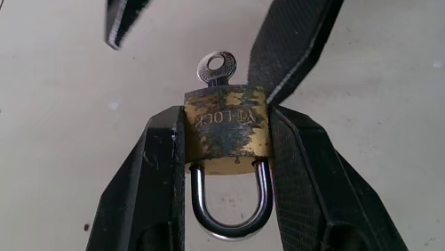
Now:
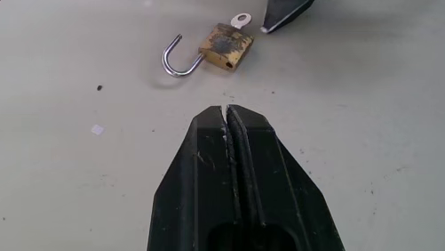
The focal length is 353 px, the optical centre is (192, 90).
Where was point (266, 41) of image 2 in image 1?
hidden
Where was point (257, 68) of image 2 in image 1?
hidden
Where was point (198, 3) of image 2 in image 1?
[167, 92]
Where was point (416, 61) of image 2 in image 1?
[404, 105]
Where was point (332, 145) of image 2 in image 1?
hidden
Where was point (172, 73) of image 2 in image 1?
hidden
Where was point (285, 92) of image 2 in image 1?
hidden
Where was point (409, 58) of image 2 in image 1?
[396, 103]
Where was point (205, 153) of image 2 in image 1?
on the gripper
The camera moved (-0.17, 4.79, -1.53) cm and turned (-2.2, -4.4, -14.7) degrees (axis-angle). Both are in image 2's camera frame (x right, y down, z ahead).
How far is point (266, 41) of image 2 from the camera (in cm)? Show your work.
In image 1: hidden, so can't triangulate
Depth by eye ≈ 20.9 cm
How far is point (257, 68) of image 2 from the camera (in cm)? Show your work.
In image 1: hidden, so can't triangulate
Depth by eye ≈ 20.0 cm
